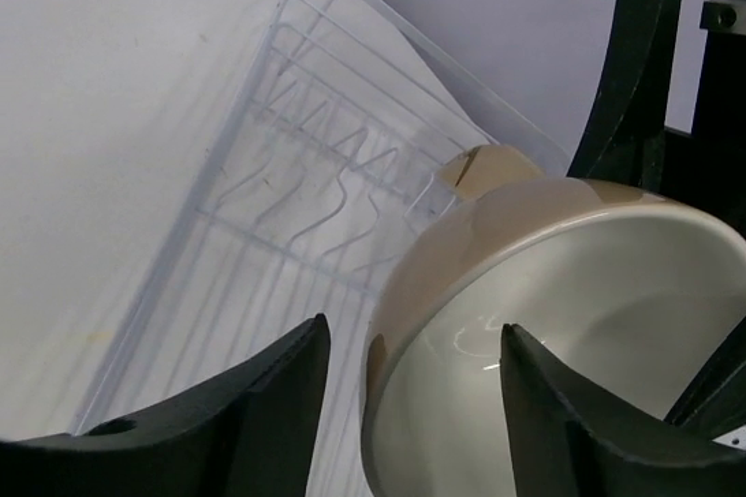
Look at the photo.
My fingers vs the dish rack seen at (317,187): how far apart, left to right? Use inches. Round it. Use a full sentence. Relative to the jaws, the side-to-side position of the dish rack seen at (317,187) is 4 inches to the left.
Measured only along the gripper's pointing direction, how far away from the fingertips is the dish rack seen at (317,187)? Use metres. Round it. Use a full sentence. Projected onto the approach axis, the distance from the fingertips to the dish rack seen at (317,187) comes to 0.27 metres.
